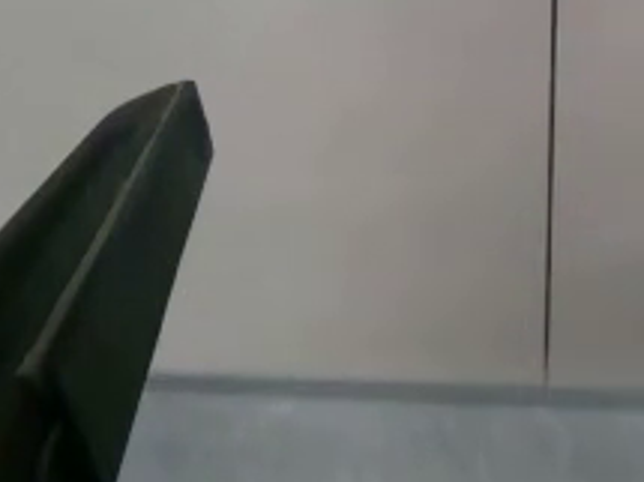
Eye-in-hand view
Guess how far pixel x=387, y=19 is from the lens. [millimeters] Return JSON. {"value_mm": 543}
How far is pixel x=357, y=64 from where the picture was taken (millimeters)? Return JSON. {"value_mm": 573}
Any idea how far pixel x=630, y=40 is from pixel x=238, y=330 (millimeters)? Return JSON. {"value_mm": 416}
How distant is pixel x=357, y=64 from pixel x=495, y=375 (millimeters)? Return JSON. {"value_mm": 345}
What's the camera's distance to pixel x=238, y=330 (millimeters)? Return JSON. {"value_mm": 813}
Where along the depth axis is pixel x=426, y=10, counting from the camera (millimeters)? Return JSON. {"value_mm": 533}
